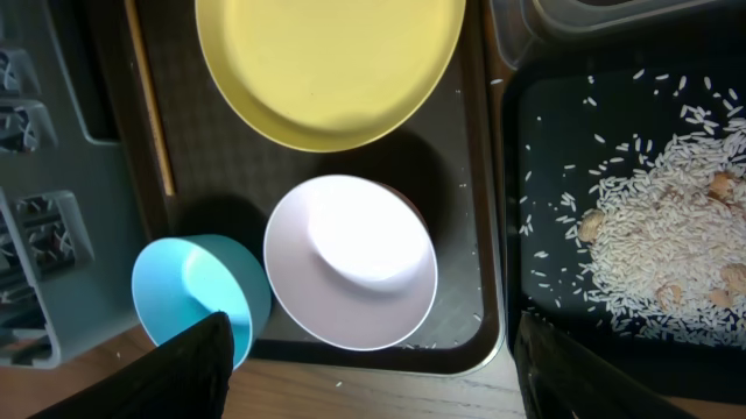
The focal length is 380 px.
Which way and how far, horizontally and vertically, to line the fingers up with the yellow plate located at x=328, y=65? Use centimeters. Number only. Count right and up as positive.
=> [-3.0, 5.2]
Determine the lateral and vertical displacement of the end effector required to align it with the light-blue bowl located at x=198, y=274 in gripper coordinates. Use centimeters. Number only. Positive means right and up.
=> [-15.9, -12.8]
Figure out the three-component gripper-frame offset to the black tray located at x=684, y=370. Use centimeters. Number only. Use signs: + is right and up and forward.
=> [19.4, -11.6, 9.8]
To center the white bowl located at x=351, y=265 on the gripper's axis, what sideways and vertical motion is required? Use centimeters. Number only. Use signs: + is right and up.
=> [-1.5, -9.1]
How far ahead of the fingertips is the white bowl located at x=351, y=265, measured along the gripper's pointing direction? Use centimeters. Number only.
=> 17.6
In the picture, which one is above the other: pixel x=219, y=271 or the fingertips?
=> pixel x=219, y=271
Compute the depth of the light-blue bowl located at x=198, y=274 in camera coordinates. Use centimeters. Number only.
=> 34.7
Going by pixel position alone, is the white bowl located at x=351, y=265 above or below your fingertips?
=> above
